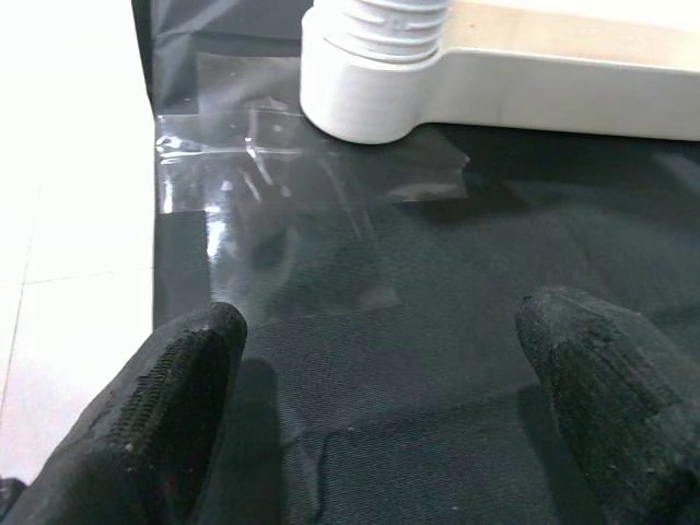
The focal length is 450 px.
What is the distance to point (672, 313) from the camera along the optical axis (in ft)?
0.535

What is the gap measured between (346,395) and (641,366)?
0.243ft

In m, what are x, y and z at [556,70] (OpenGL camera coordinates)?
(0.083, 0.081, -0.187)

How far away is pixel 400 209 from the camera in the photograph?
17.2cm

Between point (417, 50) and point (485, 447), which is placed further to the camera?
point (417, 50)

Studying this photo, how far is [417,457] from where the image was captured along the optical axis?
0.113m

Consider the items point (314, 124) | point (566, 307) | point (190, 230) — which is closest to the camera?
point (566, 307)

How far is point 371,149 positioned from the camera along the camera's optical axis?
0.192m

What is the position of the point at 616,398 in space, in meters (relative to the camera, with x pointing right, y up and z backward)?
(0.039, -0.021, -0.068)

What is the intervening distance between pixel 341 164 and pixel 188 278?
7.9 cm

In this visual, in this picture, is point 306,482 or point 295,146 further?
point 295,146

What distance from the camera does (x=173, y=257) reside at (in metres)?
0.142

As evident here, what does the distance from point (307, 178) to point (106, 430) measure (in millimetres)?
128

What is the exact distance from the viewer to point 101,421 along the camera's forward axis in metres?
0.062

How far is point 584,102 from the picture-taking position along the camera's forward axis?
0.671 feet

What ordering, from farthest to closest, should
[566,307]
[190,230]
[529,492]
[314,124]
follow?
[314,124]
[190,230]
[529,492]
[566,307]

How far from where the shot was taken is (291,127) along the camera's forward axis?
0.192 m

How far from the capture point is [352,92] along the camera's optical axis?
0.567ft

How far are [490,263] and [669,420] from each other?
10.7cm

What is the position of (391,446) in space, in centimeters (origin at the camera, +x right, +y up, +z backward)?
(0.8, -4.7, -11.4)

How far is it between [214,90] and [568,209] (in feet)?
0.540

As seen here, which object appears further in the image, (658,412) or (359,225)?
(359,225)

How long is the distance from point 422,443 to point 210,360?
6.5 cm
